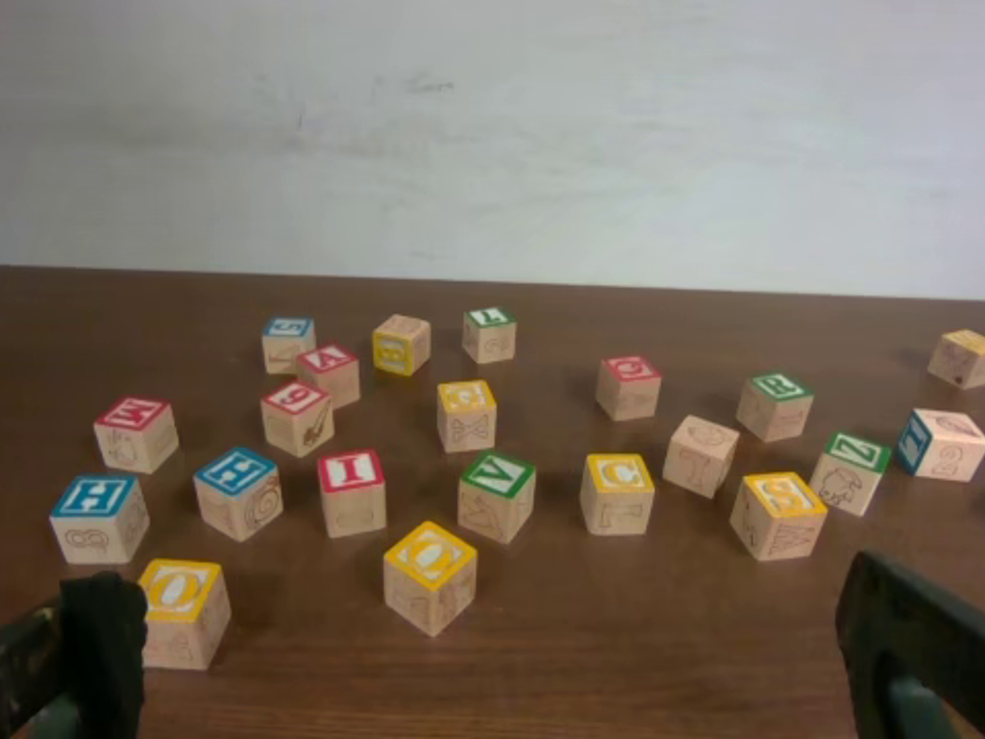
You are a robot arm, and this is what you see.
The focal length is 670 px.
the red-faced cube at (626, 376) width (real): 4.0 centimetres
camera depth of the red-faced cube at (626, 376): 43.5 centimetres
